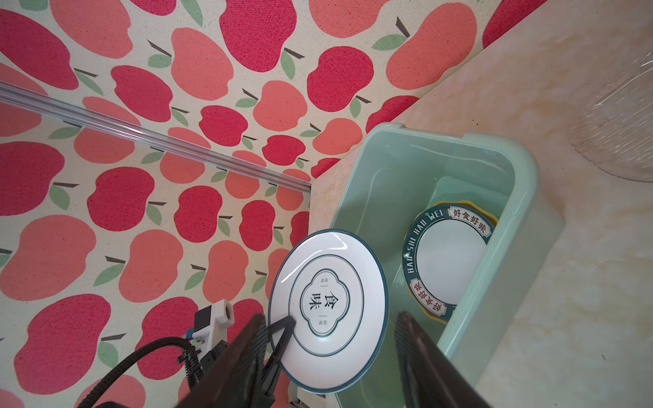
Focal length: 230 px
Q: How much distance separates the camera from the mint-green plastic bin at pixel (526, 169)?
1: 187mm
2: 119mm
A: 1
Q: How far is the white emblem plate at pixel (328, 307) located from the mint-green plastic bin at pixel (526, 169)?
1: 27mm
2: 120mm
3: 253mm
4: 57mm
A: 3
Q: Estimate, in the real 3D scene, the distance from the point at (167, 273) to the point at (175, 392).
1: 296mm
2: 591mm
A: 1
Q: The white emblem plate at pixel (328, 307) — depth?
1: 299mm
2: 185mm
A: 1
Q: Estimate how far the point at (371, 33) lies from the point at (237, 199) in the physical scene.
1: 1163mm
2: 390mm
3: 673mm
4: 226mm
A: 3
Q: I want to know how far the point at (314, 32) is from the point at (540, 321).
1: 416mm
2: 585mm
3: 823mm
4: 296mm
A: 2
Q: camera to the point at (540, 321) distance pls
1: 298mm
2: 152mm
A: 1
